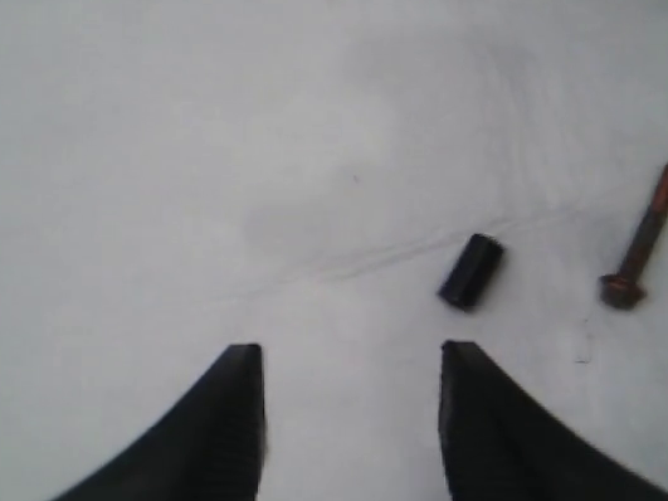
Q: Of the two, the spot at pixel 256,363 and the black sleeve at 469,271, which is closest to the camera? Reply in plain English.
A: For the spot at pixel 256,363 versus the black sleeve at 469,271, closer to the camera is the spot at pixel 256,363.
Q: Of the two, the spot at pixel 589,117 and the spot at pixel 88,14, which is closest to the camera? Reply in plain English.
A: For the spot at pixel 589,117 versus the spot at pixel 88,14, closer to the camera is the spot at pixel 589,117.
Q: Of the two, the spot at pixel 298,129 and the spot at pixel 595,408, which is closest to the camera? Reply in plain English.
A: For the spot at pixel 298,129 versus the spot at pixel 595,408, closer to the camera is the spot at pixel 595,408.
